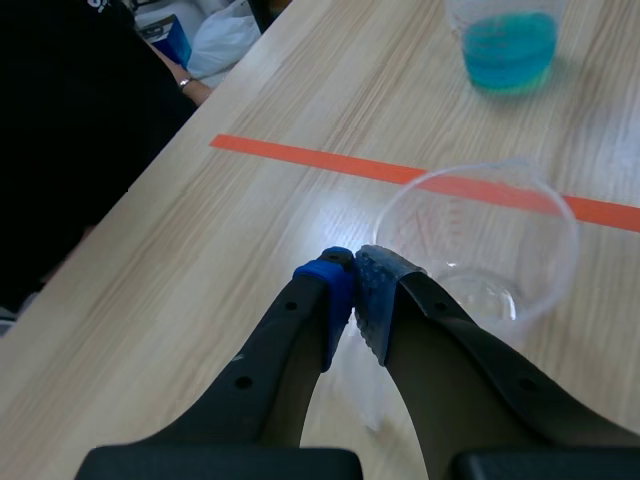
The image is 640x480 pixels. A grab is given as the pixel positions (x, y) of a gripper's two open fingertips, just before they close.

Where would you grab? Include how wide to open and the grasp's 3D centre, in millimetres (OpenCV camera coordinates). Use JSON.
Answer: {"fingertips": [[375, 228], [427, 250]], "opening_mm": 36, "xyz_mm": [46, -6, 236]}

